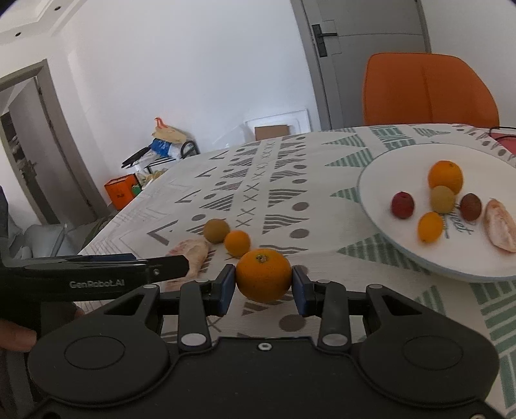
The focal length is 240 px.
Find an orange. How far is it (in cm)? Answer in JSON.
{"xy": [264, 272], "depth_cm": 12.4}
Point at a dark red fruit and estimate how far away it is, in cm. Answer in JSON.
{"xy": [402, 205], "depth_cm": 19.2}
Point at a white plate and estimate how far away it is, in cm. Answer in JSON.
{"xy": [463, 253], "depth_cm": 14.5}
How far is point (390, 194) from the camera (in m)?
0.212
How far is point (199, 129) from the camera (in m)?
1.799
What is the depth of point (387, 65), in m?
0.546
